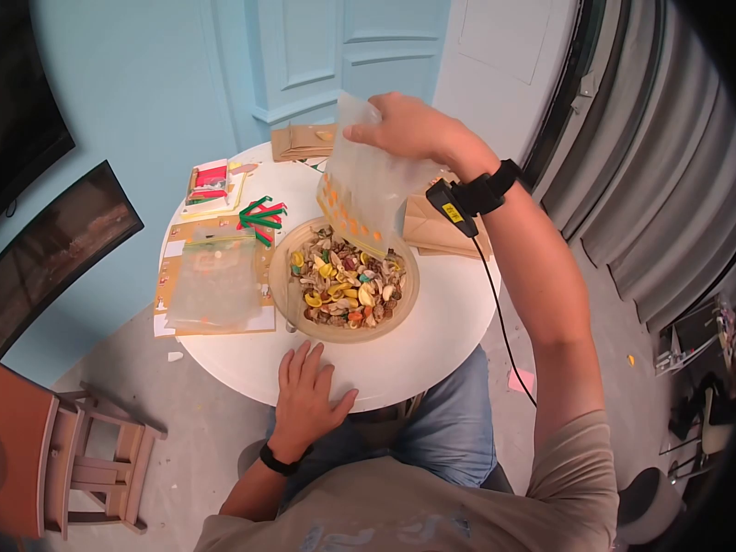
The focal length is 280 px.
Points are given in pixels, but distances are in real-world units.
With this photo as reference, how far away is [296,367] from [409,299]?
24.6 centimetres

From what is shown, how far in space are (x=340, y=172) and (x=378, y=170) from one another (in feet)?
0.271

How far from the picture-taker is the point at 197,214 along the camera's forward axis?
0.641 m

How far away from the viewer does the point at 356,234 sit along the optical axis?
0.425 metres

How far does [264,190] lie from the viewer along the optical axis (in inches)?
28.82

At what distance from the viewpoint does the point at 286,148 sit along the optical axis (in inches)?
31.45

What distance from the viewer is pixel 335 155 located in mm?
372

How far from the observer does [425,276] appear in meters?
0.640

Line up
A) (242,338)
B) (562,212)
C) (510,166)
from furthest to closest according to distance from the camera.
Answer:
(562,212) → (242,338) → (510,166)

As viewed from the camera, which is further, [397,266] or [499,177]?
[397,266]

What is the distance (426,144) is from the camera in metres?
0.247

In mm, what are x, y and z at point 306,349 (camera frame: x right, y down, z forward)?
(-101, 124, 455)

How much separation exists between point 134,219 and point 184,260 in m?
0.560

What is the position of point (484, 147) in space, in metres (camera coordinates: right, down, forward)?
(0.116, -0.120, 0.235)

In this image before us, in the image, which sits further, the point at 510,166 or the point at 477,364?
the point at 477,364

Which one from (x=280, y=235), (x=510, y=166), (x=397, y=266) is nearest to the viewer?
(x=510, y=166)

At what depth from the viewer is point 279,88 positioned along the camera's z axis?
807 mm

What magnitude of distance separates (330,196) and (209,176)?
0.500 m

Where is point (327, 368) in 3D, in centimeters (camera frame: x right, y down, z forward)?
(-6.7, 15.7, 46.0)

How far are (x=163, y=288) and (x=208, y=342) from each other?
0.190 meters

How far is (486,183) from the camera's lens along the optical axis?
239 millimetres

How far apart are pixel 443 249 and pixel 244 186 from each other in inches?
22.20

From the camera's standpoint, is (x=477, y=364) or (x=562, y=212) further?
(x=562, y=212)
